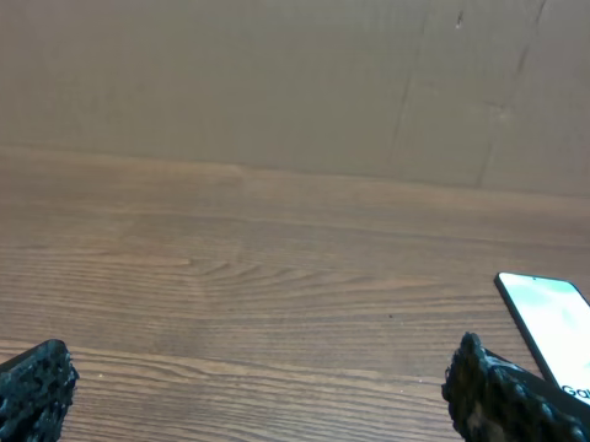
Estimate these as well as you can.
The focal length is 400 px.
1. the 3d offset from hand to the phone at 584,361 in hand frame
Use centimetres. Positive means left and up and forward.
[-25.4, -16.8, +16.5]
